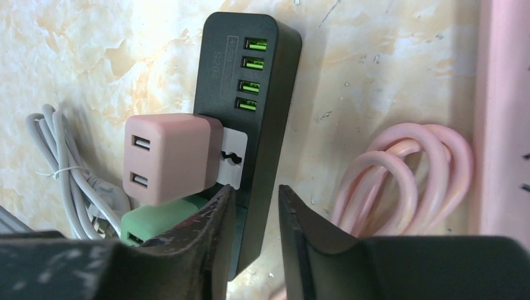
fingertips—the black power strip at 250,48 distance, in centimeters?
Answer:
7.5
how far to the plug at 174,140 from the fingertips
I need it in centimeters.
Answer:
5.3
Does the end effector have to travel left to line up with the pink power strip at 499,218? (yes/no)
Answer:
No.
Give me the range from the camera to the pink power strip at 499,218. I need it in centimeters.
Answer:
10.2
